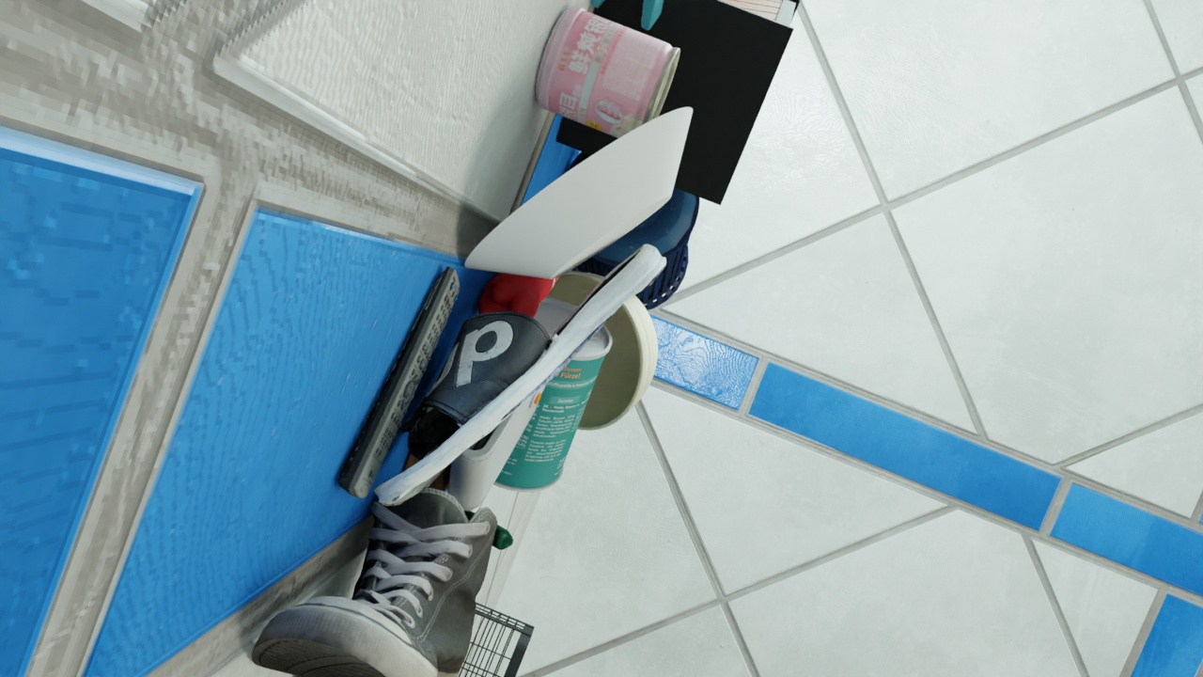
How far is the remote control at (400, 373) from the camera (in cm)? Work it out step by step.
Edge pixels: (455, 273), (349, 493)
Physical size across the line of sight ≈ 13.7 cm
Size in the image = √((455 − 349)² + (493 − 273)²) = 244 px
Focal length ≈ 860 px
Depth = focal length × physical size ÷ size in the image = 860 × 13.7 ÷ 244 = 48.3 cm
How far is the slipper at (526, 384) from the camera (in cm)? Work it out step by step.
Edge pixels: (384, 506), (660, 254)
Physical size across the line of sight ≈ 24.1 cm
Size in the image = √((660 − 384)² + (506 − 254)²) = 374 px
Depth = focal length × physical size ÷ size in the image = 860 × 24.1 ÷ 374 = 55.4 cm
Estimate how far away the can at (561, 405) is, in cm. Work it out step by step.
Edge pixels: (568, 304), (521, 490)
Physical size across the line of sight ≈ 17.0 cm
Size in the image = √((568 − 521)² + (490 − 304)²) = 192 px
Depth = focal length × physical size ÷ size in the image = 860 × 17.0 ÷ 192 = 76.1 cm
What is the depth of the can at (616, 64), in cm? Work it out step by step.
Edge pixels: (542, 51), (665, 99)
Physical size across the line of sight ≈ 8.5 cm
Size in the image = √((665 − 542)² + (99 − 51)²) = 132 px
Depth = focal length × physical size ÷ size in the image = 860 × 8.5 ÷ 132 = 55.4 cm
